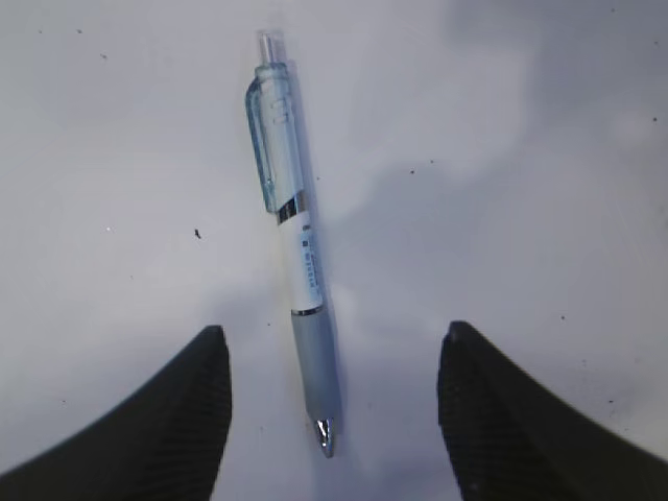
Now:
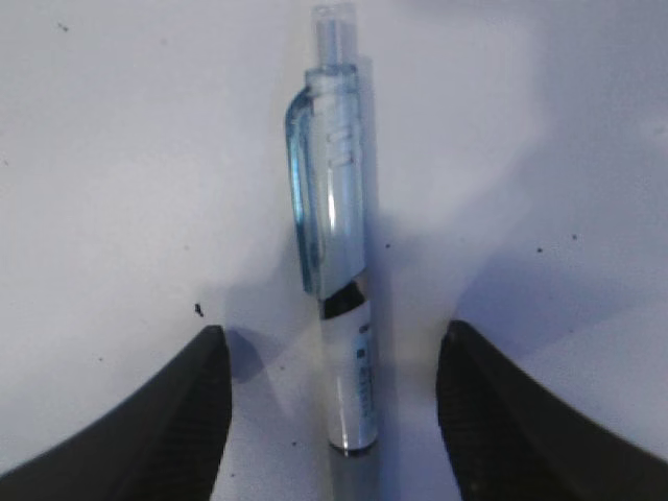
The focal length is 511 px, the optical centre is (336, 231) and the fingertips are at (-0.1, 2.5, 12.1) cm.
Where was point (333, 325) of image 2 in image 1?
[285, 227]
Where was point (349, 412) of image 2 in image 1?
[300, 285]
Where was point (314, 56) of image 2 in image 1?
[259, 60]
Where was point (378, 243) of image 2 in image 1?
[311, 176]
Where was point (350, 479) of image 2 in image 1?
[306, 331]
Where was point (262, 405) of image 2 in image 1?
[245, 296]
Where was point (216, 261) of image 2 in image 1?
[203, 198]
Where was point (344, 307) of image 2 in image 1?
[291, 213]
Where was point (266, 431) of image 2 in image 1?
[248, 315]
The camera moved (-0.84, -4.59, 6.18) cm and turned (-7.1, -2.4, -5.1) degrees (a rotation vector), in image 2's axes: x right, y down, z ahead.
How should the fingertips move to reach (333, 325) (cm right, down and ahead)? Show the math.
Same point in image 1: (285, 227)
Lens distortion: small
Corrected for the turn = (285, 227) rotated by (7.1, 2.4, 5.1) degrees = (310, 160)
Disparity in y = 160 − 325 = -165 px
Pixels from centre = 160 − 231 = -71 px
Depth = (focal length × move down − pixels from centre × move ahead) ÷ disparity = (511 × (-4.59) − (-71) × 6.18) ÷ (-165) = (-2345.49 − (-438.78)) ÷ (-165) = -1906.71 ÷ (-165) = 11.6 cm
Right of the camera = (x − centre x) × depth ÷ focal length = (333 − 336) × 11.6 ÷ 511 = -0.1 cm
Down from the camera = (y − centre y) × depth ÷ focal length = (325 − 231) × 11.6 ÷ 511 = 2.1 cm
From the fingertips = (right, down, depth) − fingertips = (-0.1, 2.1, 11.6) − (-0.1, 2.5, 12.1) = (0.0, -0.4, -0.5) cm
Would the fingertips close on that exact spot? yes
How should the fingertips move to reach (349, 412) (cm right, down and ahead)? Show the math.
Same point in image 1: (300, 285)
Lens distortion: small
Corrected for the turn = (300, 285) rotated by (7.1, 2.4, 5.1) degrees = (320, 219)
Disparity in y = 219 − 412 = -193 px
Pixels from centre = 219 − 231 = -12 px
Depth = (focal length × move down − pixels from centre × move ahead) ÷ disparity = (511 × (-4.59) − (-12) × 6.18) ÷ (-193) = (-2345.49 − (-74.16)) ÷ (-193) = -2271.33 ÷ (-193) = 11.8 cm
Right of the camera = (x − centre x) × depth ÷ focal length = (349 − 336) × 11.8 ÷ 511 = 0.3 cm
Down from the camera = (y − centre y) × depth ÷ focal length = (412 − 231) × 11.8 ÷ 511 = 4.2 cm
From the fingertips = (right, down, depth) − fingertips = (0.3, 4.2, 11.8) − (-0.1, 2.5, 12.1) = (0.4, 1.7, -0.3) cm
Would the fingertips close on that exact spot? maybe
